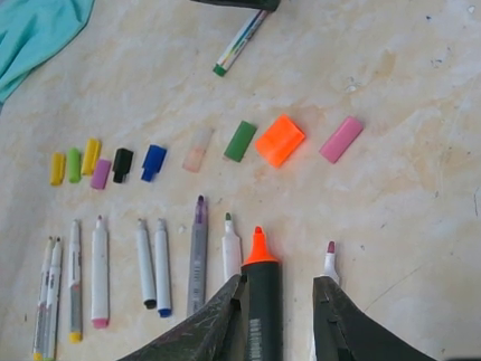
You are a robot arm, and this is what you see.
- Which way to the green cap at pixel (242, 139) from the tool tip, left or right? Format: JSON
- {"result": "left"}
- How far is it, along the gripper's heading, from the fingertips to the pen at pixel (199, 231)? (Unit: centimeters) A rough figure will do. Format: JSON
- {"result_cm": 13}
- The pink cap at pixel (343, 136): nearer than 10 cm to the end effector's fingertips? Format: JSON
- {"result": false}
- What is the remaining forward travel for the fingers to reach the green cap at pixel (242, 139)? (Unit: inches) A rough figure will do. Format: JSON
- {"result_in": 7}
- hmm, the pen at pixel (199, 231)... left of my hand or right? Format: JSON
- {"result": "left"}
